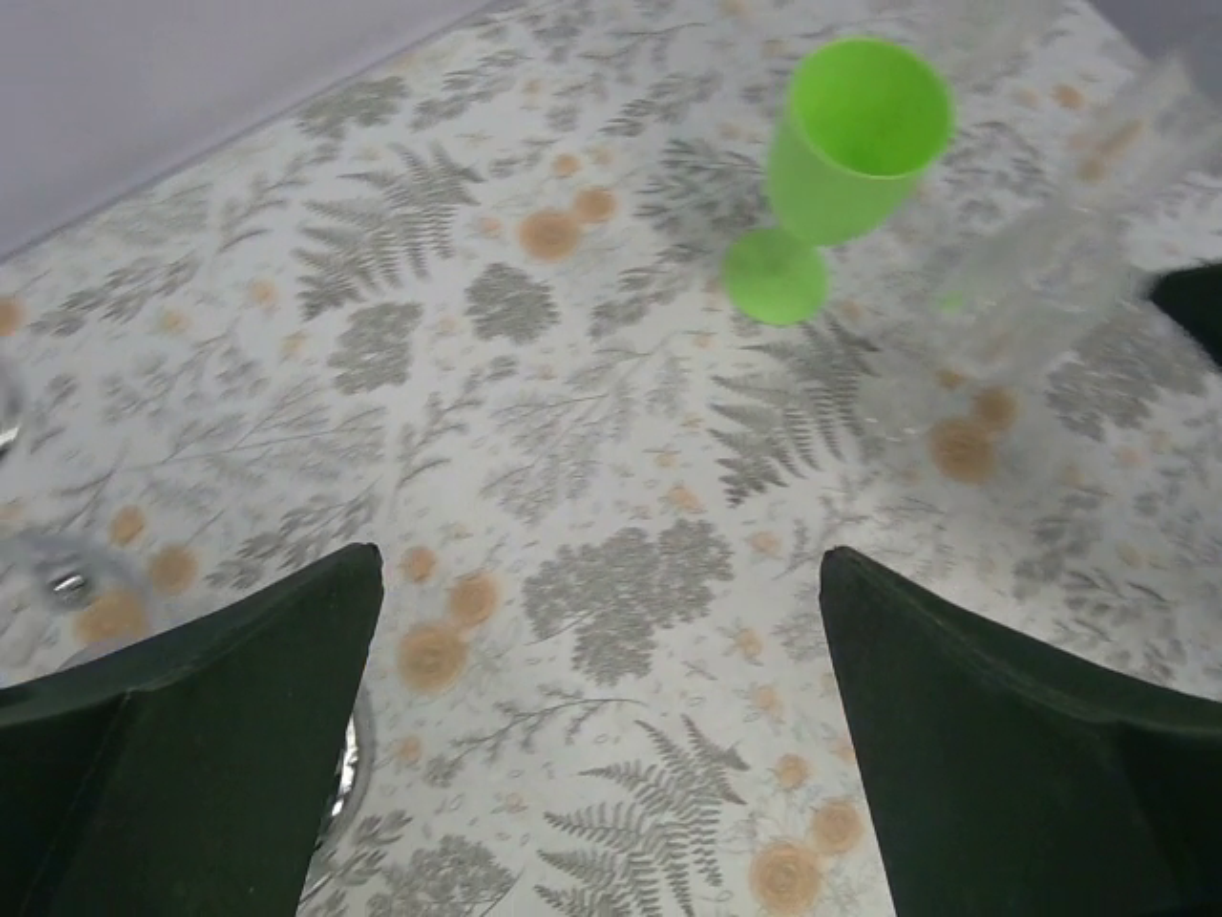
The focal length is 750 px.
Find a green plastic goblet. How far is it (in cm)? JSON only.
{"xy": [867, 115], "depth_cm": 40.0}
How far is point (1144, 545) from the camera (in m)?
0.491
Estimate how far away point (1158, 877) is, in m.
0.062
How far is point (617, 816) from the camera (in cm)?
41.9
